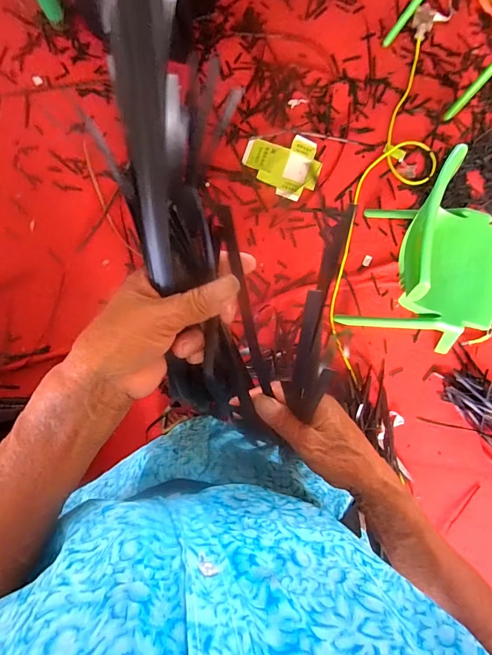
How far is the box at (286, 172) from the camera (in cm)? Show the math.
Endpoints: (242, 163), (321, 163)
Real size ≈ 25.4 cm
Size in pixels = 321 − 242 = 79 px
Focal length ≈ 390 px
Depth = focal length × real size / size in pixels = 390 × 25.4 / 79 = 125.4 cm
